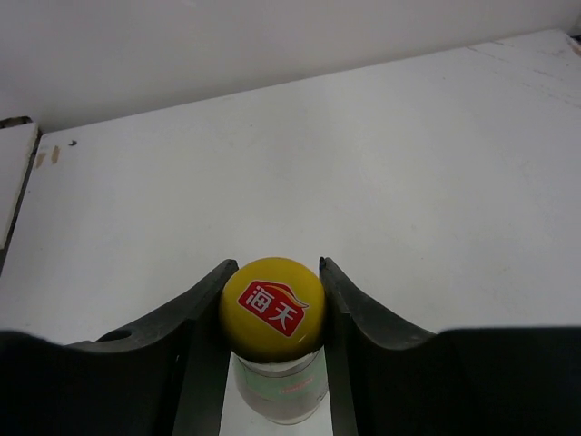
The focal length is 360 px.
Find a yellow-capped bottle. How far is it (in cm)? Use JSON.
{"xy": [273, 299], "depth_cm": 10.3}
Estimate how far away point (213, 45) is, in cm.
42.8
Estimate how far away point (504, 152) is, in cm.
36.3
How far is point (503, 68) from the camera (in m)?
0.437
